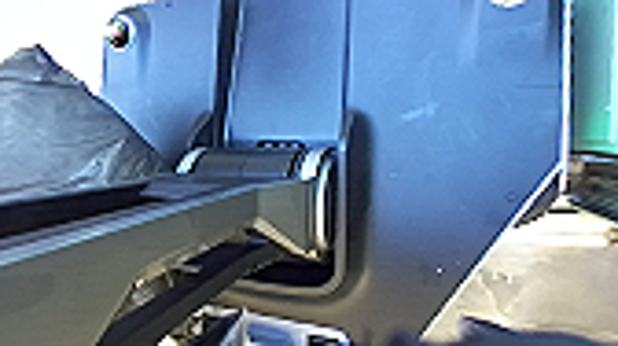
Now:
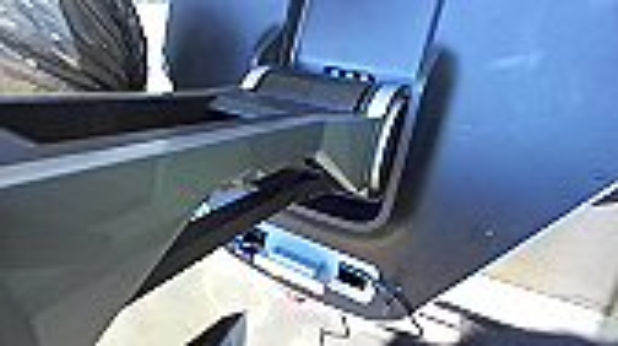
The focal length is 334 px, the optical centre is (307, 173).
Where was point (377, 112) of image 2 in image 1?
[308, 174]
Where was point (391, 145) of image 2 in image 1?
[329, 202]
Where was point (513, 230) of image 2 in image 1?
[458, 263]
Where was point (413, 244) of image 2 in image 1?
[373, 298]
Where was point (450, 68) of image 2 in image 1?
[366, 126]
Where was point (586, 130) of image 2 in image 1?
[491, 160]
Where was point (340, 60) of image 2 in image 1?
[271, 134]
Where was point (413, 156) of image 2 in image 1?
[352, 210]
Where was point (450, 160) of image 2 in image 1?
[387, 207]
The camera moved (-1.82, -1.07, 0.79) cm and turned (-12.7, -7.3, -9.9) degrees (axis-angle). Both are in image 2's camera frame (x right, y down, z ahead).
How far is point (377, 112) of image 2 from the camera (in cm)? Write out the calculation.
Same point in image 1: (308, 174)
Lens distortion: small
With the camera's turn undone = (308, 174) rotated by (12.7, 7.3, 9.9) degrees = (358, 103)
Disparity in x = 358 − 377 = -19 px
Pixels from centre = 358 − 307 = 51 px
Depth = (focal length × move right − pixels from centre × move ahead) ÷ disparity = (334 × (-1.82) − 51 × 0.79) ÷ (-19) = (-607.88 − 40.29) ÷ (-19) = -648.17 ÷ (-19) = 34.1 cm
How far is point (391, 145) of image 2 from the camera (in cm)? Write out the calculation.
Same point in image 1: (329, 202)
Lens distortion: small
With the camera's turn undone = (329, 202) rotated by (12.7, 7.3, 9.9) degrees = (373, 135)
Disparity in x = 373 − 391 = -18 px
Pixels from centre = 373 − 307 = 66 px
Depth = (focal length × move right − pixels from centre × move ahead) ÷ disparity = (334 × (-1.82) − 66 × 0.79) ÷ (-18) = (-607.88 − 52.14) ÷ (-18) = -660.02 ÷ (-18) = 36.7 cm
